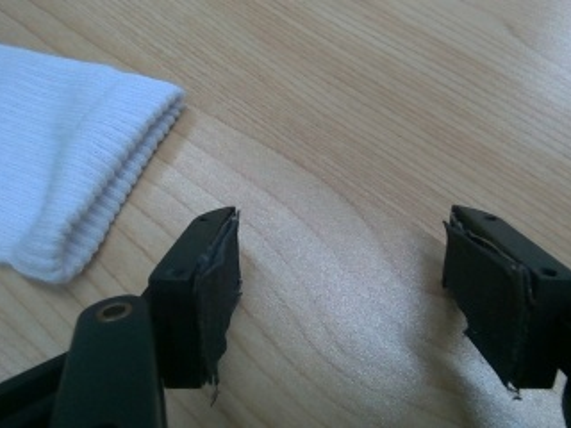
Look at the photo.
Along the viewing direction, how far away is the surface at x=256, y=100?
13.6 cm

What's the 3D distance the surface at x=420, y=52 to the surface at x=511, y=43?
3.5 cm

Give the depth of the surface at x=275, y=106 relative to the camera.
13.4 cm

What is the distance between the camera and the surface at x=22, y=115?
13.4 cm

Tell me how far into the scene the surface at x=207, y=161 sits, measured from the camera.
12.7 cm

